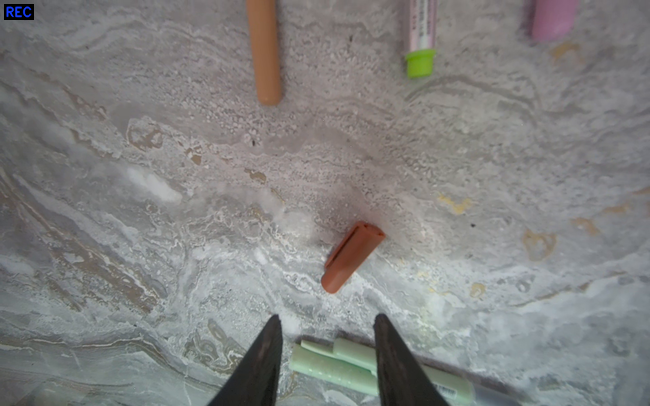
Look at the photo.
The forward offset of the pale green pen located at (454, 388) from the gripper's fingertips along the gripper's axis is 0.8 cm.
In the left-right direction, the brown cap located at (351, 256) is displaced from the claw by 1.3 cm to the right.
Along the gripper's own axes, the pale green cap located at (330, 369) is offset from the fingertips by 0.3 cm to the right, 6.4 cm down and 1.9 cm forward.
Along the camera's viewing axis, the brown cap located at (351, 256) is 11.1 cm out.
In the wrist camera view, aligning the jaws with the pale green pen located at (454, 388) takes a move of 7.4 cm to the right and 6.3 cm down.
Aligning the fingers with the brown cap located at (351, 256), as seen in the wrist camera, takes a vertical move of 1.3 cm up.
